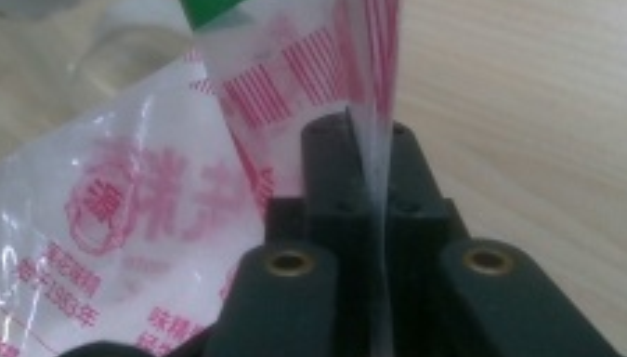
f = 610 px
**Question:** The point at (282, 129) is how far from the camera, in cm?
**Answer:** 12.6 centimeters

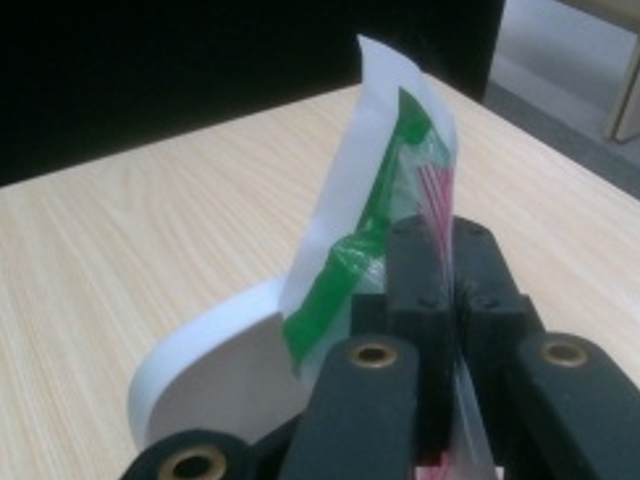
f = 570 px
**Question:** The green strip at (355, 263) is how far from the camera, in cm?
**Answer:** 11.7 centimeters

